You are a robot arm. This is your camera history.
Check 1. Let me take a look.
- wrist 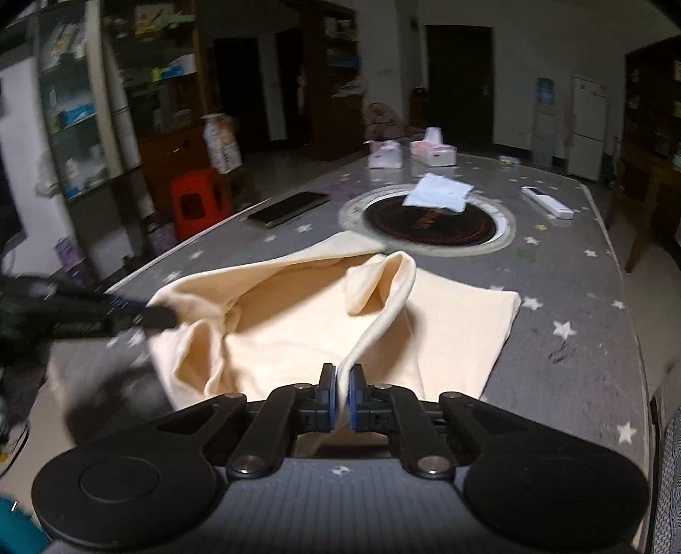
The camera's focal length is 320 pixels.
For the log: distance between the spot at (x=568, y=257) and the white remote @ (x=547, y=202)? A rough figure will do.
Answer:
About 0.2m.
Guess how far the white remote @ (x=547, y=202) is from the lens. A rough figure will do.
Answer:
About 0.5m.
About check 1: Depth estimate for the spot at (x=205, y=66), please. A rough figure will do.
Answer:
About 1.9m.
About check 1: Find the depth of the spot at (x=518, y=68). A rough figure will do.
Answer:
About 3.1m.
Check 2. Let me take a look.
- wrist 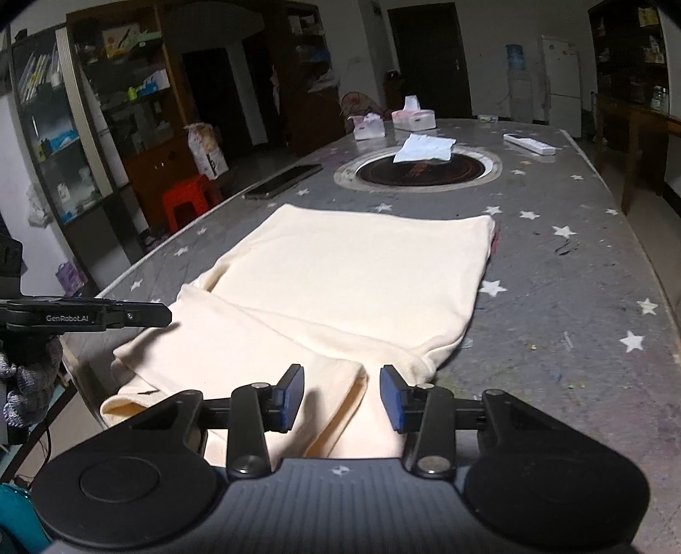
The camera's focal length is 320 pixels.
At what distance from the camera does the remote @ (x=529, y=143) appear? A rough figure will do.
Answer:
About 0.5m.
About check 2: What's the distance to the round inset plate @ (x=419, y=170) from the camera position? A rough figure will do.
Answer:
About 0.5m.
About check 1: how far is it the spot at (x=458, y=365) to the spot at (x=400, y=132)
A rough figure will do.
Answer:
About 4.1m.
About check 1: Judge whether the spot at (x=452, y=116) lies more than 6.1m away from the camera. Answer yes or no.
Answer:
No.
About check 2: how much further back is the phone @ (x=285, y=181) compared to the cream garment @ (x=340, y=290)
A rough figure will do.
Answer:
About 0.3m.
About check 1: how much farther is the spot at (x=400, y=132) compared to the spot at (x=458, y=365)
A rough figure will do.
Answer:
About 3.4m.
